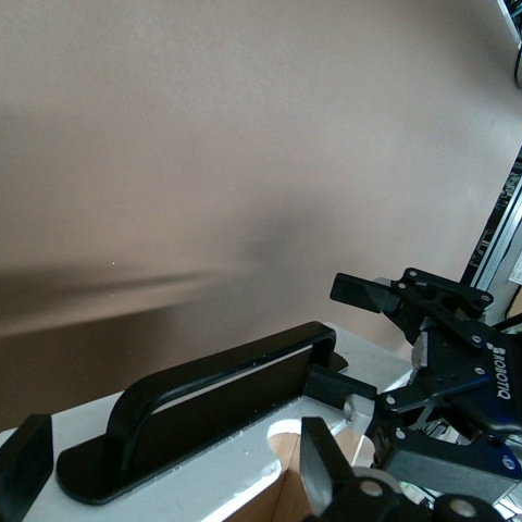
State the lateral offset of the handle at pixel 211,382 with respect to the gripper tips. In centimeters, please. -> right by 1.4 cm
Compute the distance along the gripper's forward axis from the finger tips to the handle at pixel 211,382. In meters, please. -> around 0.048 m
